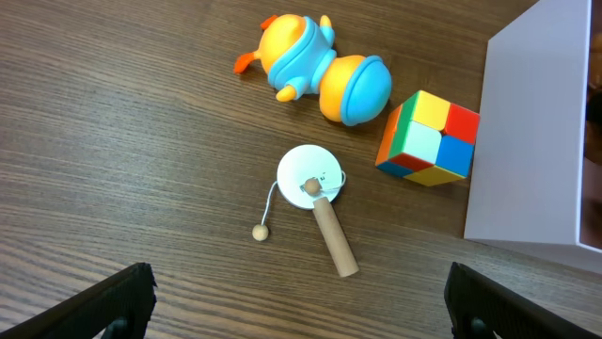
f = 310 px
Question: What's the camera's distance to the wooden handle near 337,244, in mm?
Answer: approx. 221 millimetres

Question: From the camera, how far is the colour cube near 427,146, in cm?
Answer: approx. 20.9 centimetres

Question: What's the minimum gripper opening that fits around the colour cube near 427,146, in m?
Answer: approx. 0.065 metres

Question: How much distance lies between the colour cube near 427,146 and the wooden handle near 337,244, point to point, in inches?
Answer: approx. 3.7 inches

